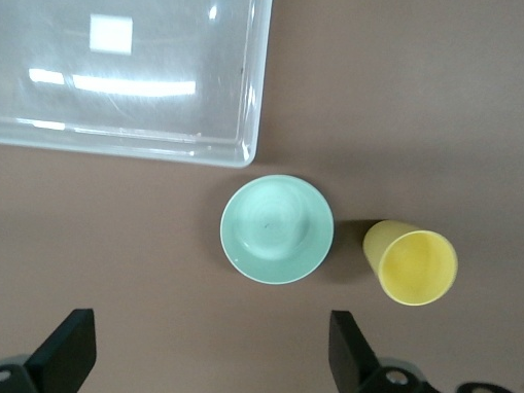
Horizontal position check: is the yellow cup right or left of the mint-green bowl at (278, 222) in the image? right
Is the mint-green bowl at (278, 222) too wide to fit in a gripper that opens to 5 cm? Yes
